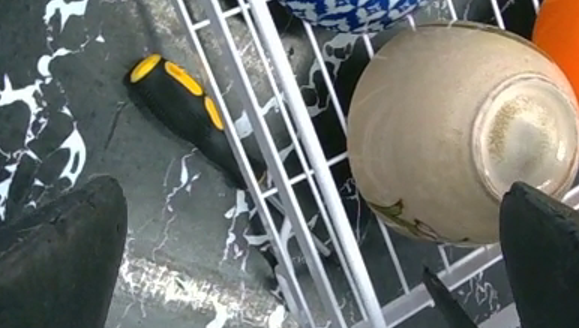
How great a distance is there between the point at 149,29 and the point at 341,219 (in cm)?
16.3

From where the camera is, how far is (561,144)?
283 mm

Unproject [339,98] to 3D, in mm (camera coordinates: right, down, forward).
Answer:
(29, -37, 362)

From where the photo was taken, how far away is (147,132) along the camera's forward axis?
33.0 cm

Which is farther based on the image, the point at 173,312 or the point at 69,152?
the point at 173,312

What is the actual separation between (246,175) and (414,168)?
7.4 centimetres

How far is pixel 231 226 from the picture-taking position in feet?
1.15

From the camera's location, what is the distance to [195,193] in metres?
0.34

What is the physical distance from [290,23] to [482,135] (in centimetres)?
13.0

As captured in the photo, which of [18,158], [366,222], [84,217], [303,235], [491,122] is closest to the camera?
[84,217]

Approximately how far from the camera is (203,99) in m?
0.31

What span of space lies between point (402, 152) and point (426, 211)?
3.0 centimetres

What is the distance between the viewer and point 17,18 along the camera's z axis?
0.30 m

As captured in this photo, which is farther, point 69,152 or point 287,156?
point 287,156

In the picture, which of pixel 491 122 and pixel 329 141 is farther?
pixel 329 141

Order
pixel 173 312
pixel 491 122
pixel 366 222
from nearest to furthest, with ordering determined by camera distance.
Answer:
1. pixel 491 122
2. pixel 173 312
3. pixel 366 222

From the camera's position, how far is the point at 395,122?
11.26 inches

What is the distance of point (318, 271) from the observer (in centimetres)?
25.5

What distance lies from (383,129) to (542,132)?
7.0 cm

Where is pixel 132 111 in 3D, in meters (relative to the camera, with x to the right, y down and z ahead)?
(-0.078, -0.027, 0.327)

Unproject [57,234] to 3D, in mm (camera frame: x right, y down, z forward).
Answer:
(-40, 12, 115)

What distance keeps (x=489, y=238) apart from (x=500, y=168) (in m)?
0.04

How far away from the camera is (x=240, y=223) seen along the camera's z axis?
1.158 ft
